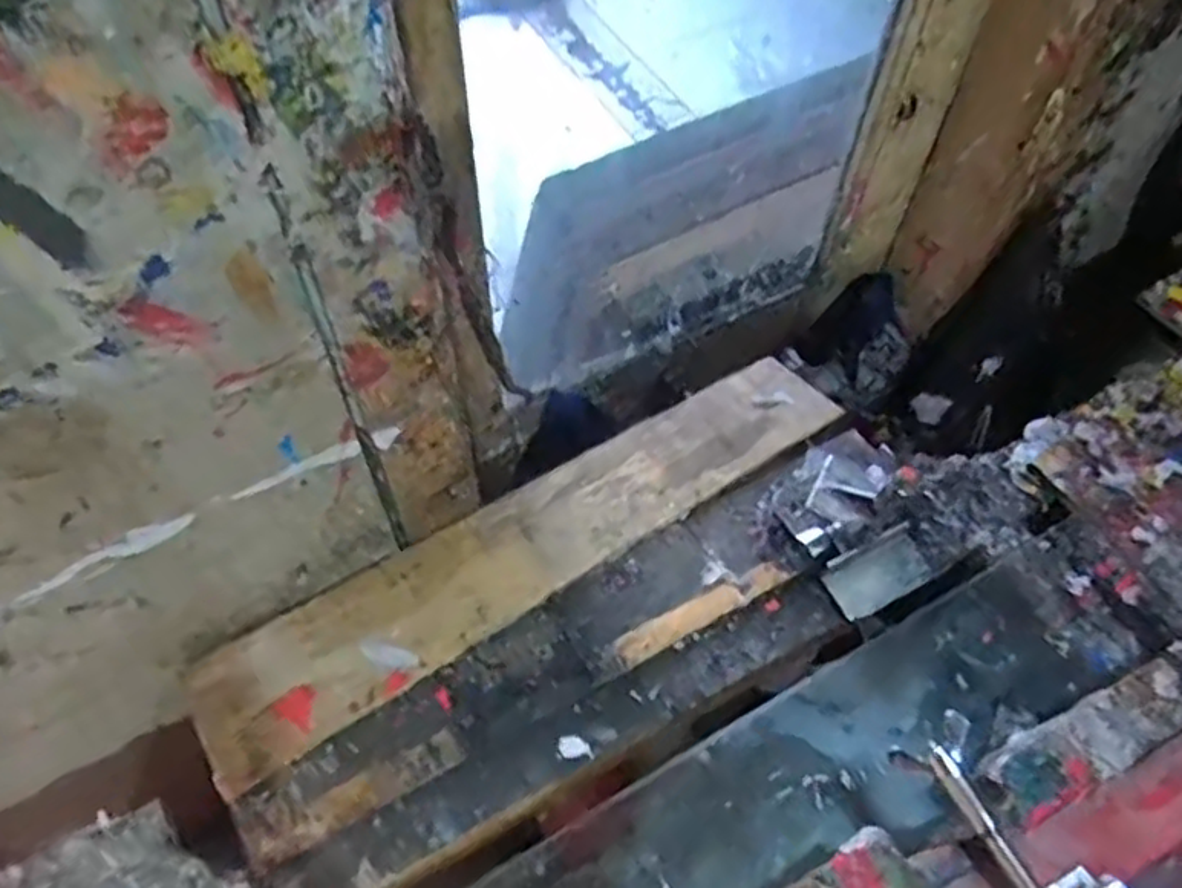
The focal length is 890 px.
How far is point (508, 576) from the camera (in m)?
0.494
